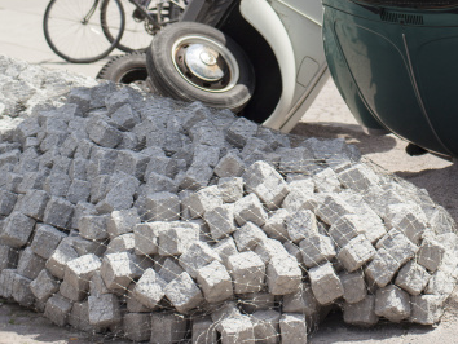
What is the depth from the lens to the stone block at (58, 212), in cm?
453.1
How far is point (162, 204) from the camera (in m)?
4.418
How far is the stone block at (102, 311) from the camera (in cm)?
411.3
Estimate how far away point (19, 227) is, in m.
4.547
